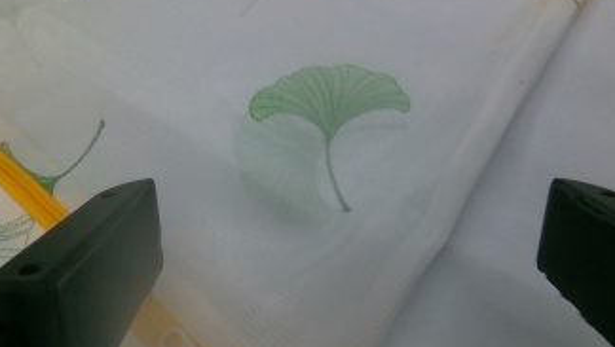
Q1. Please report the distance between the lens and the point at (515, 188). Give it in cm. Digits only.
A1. 13.5

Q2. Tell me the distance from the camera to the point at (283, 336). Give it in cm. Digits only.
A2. 12.4

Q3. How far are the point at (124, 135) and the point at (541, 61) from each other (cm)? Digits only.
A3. 16.4

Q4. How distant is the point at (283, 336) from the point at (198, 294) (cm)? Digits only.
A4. 3.1

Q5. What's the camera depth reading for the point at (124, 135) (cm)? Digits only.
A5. 16.3

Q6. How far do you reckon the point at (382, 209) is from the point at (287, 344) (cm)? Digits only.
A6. 5.2

